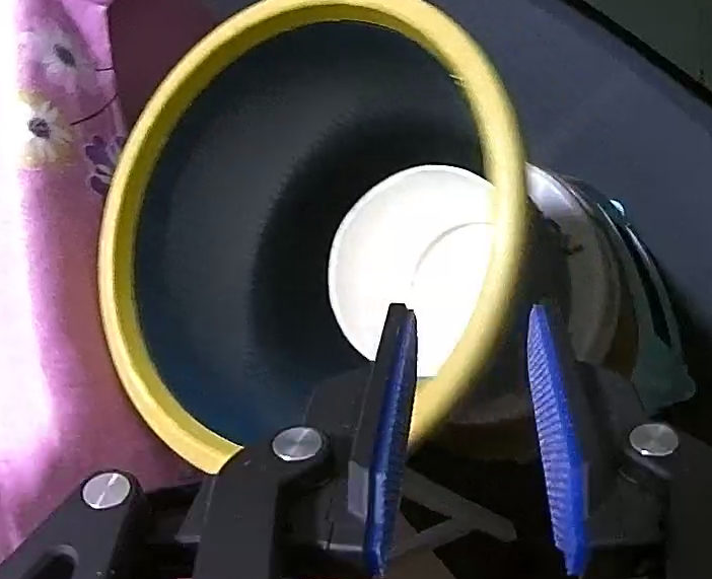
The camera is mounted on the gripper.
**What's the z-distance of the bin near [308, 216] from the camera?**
The distance from the camera to the bin near [308, 216] comes out to 40.2 cm.

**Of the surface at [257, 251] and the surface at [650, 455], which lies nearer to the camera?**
Of the surface at [257, 251] and the surface at [650, 455], the shallower in depth is the surface at [650, 455].

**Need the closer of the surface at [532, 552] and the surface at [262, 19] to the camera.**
Looking at the surface at [532, 552] and the surface at [262, 19], the camera sits closer to the surface at [262, 19].

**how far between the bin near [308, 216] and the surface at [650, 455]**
A straight line from the bin near [308, 216] to the surface at [650, 455] would be 34.4 cm long.

